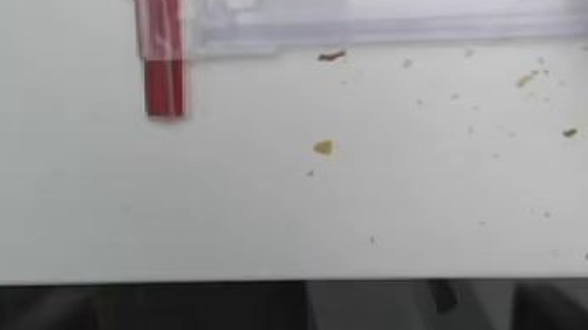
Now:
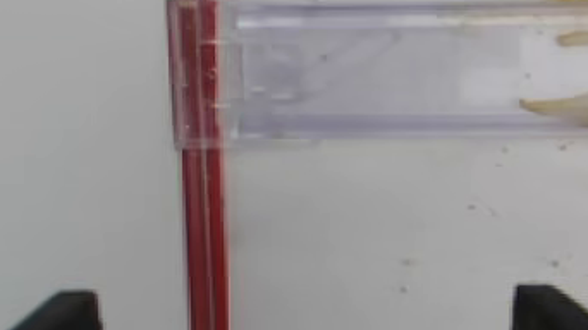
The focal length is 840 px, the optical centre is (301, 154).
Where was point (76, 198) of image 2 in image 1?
out of view
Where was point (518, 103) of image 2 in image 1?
out of view
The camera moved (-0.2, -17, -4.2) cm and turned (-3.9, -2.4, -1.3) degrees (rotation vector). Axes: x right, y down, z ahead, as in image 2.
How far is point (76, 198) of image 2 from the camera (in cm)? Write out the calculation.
Same point in image 1: out of view, so can't triangulate
Depth by eye ~ 23.0 cm
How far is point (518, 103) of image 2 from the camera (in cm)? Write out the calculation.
Same point in image 1: out of view, so can't triangulate
Depth by eye ~ 21.6 cm
